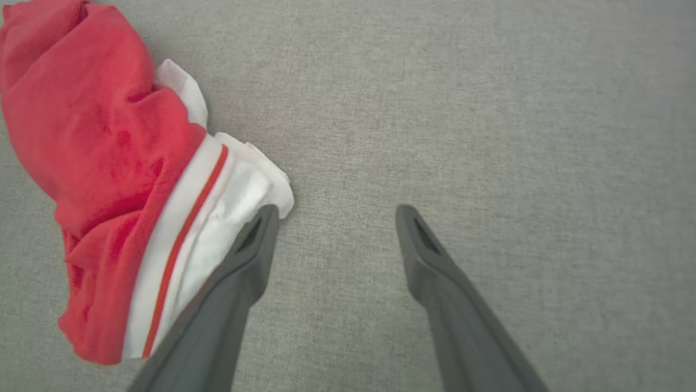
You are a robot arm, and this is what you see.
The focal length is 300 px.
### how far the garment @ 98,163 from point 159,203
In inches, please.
Straight line: 2 in.

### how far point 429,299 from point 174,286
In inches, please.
Straight line: 5 in.

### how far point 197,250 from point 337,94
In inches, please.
Straight line: 5 in.

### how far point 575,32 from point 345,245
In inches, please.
Straight line: 9 in.

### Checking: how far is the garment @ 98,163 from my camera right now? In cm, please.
Its depth is about 14 cm.

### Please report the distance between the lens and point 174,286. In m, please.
0.14 m.

